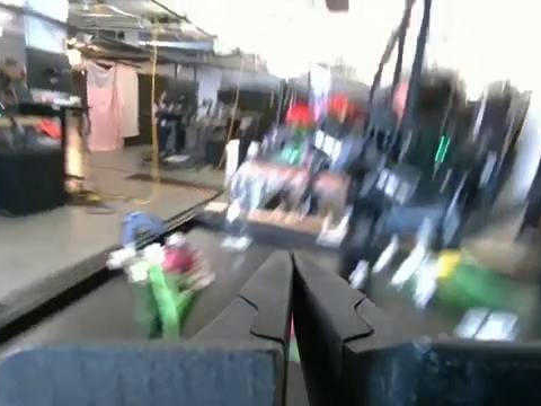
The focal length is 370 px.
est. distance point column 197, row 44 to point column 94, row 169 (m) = 2.23
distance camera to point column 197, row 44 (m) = 4.81
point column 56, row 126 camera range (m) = 3.96
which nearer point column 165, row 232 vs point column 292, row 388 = point column 292, row 388
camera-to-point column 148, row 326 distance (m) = 0.41
